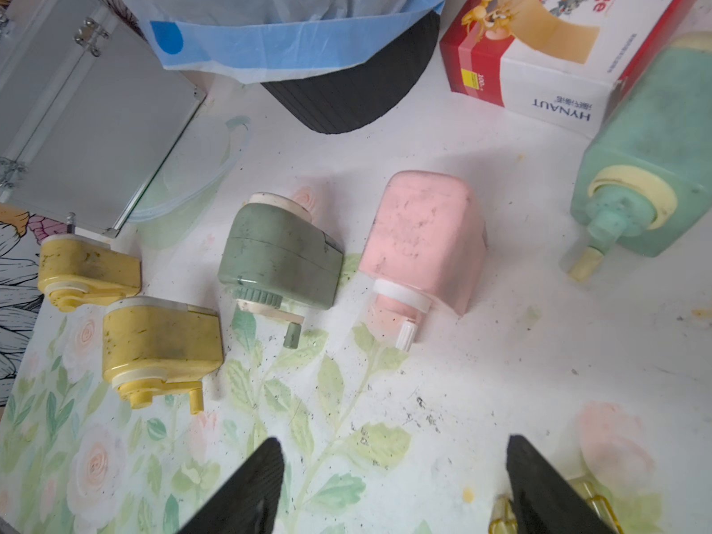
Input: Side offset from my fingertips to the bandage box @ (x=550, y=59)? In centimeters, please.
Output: 9.8 to the right
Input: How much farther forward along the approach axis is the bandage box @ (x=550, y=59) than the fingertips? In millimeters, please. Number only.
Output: 167
